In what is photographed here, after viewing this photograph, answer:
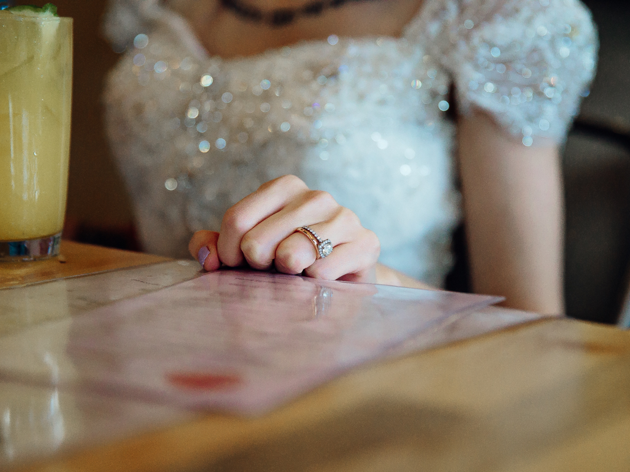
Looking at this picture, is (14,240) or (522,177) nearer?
(14,240)

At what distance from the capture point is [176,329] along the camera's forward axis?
231 mm

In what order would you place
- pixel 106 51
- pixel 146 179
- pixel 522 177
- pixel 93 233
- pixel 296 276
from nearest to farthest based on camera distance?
pixel 296 276, pixel 522 177, pixel 146 179, pixel 93 233, pixel 106 51

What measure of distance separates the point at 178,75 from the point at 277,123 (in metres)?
0.21

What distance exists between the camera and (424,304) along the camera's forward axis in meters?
0.27

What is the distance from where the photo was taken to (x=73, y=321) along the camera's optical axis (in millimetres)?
247

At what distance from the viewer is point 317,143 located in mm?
774

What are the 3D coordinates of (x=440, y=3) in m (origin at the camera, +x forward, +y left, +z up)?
(0.78, -0.16, 0.30)

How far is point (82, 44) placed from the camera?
76.0 inches

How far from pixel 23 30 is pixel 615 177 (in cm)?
71

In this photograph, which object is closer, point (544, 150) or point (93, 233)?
point (544, 150)

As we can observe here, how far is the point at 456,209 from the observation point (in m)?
0.85

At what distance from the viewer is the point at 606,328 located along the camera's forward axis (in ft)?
0.81

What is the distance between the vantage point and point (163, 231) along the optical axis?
95 cm

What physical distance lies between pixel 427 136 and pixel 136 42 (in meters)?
0.53

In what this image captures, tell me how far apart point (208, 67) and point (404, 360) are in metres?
0.75

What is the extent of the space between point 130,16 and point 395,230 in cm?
60

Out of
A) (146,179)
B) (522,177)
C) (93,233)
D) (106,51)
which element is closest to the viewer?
(522,177)

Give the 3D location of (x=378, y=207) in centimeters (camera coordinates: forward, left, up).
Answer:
(80, -8, 4)

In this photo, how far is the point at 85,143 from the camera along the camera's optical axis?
6.55ft

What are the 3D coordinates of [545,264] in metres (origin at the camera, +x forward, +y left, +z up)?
(0.78, -0.30, -0.04)

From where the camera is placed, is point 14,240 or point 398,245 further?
point 398,245

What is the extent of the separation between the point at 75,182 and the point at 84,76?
1.17ft
